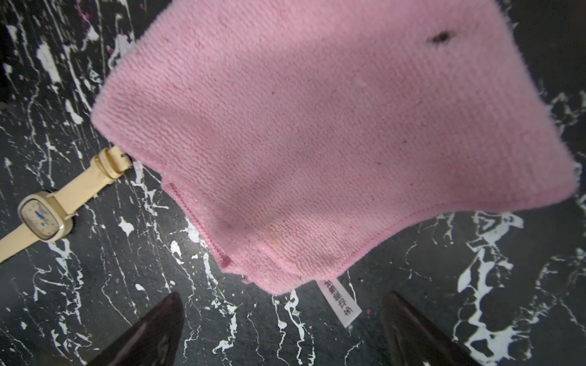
- the spot at pixel column 272, row 280 or the pink cloth at column 317, row 126 in front: the pink cloth at column 317, row 126
- distance from camera to the spot at pixel column 121, row 108: 9 cm
- the spot at pixel column 92, row 298 depth value: 18 cm
- camera range to the spot at pixel column 138, row 30: 11 cm
- farther one between the spot at pixel column 282, row 243 and the spot at pixel column 449, row 163: the spot at pixel column 282, row 243
- the spot at pixel column 472, row 175 z distance from camera: 8 cm
